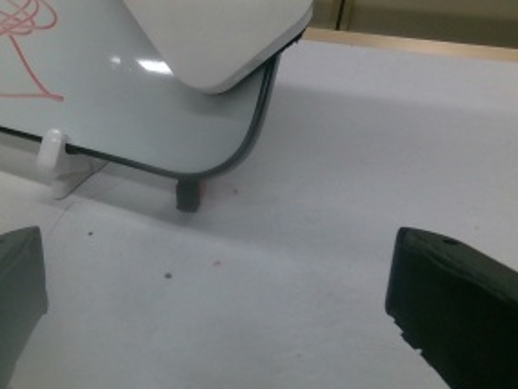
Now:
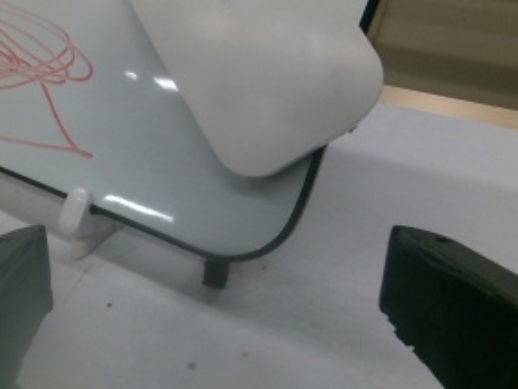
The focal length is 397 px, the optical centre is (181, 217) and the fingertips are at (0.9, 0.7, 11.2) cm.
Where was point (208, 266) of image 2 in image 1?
[179, 189]
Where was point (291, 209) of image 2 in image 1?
[250, 120]
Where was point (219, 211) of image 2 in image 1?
[183, 133]
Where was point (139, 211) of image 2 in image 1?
[112, 145]
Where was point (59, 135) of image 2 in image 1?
[30, 83]
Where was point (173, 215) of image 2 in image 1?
[143, 143]
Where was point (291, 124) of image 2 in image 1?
[239, 31]
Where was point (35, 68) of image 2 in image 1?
[2, 21]
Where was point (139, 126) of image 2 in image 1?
[104, 64]
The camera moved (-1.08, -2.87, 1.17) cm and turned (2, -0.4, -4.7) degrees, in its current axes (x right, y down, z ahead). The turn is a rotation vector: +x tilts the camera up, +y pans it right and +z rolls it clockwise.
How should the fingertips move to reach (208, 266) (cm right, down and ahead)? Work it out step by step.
In image 1: (179, 189)
Lens distortion: small
Without the rotation = (179, 189) rotated by (-2, 0.4, 4.7) degrees = (183, 203)
Shift in y = 203 - 266 = -63 px
Pixels from centre = 203 - 217 = -14 px
Depth = (focal length * move down - pixels from centre * move ahead) / shift = (397 * (-2.87) - (-14) * 1.17) / (-63) = (-1139.39 - (-16.38)) / (-63) = -1123.01 / (-63) = 17.8 cm
Right of the camera = (x - centre x) * depth / focal length = (208 - 181) * 17.8 / 397 = 1.2 cm
Down from the camera = (y - centre y) * depth / focal length = (266 - 217) * 17.8 / 397 = 2.2 cm
Offset = (right, down, depth) - fingertips = (1.2, 2.2, 17.8) - (0.9, 0.7, 11.2) = (0.3, 1.5, 6.6) cm
Would closing now pinch that exact spot? no
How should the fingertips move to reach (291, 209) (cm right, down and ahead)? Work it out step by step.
In image 1: (250, 120)
Lens distortion: small
Without the rotation = (250, 120) rotated by (-2, 0.4, 4.7) degrees = (259, 140)
Shift in y = 140 - 209 = -69 px
Pixels from centre = 140 - 217 = -77 px
Depth = (focal length * move down - pixels from centre * move ahead) / shift = (397 * (-2.87) - (-77) * 1.17) / (-69) = (-1139.39 - (-90.09)) / (-69) = -1049.3 / (-69) = 15.2 cm
Right of the camera = (x - centre x) * depth / focal length = (291 - 181) * 15.2 / 397 = 4.2 cm
Down from the camera = (y - centre y) * depth / focal length = (209 - 217) * 15.2 / 397 = -0.3 cm
Offset = (right, down, depth) - fingertips = (4.2, -0.3, 15.2) - (0.9, 0.7, 11.2) = (3.3, -1.0, 4.0) cm
Would closing now pinch that exact spot? no
